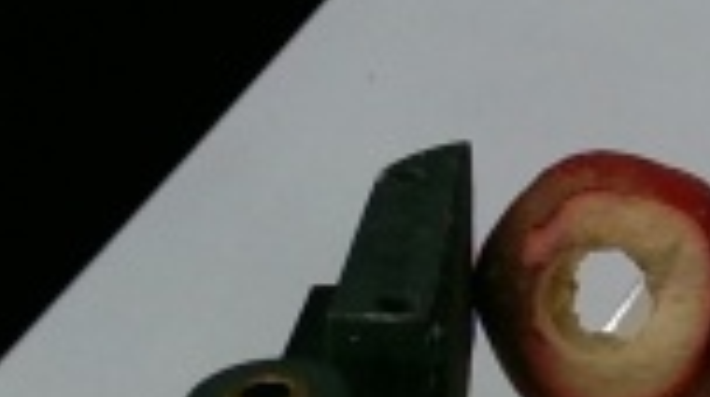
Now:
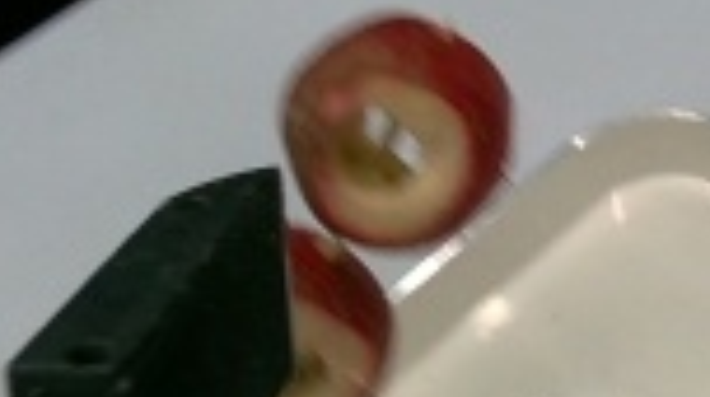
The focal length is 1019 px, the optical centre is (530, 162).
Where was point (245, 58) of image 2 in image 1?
[307, 229]
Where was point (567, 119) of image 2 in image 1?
hidden
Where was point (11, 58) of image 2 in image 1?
[91, 275]
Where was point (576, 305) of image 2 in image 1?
out of view
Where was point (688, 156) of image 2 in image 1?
out of view
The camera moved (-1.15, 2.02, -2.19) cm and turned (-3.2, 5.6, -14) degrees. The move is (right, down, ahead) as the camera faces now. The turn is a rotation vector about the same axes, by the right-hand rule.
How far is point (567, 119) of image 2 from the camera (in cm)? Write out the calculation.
Same point in image 1: hidden, so can't triangulate
Depth by eye: about 31.6 cm
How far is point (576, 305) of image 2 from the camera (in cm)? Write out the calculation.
Same point in image 1: out of view, so can't triangulate
Depth by eye: about 25.7 cm
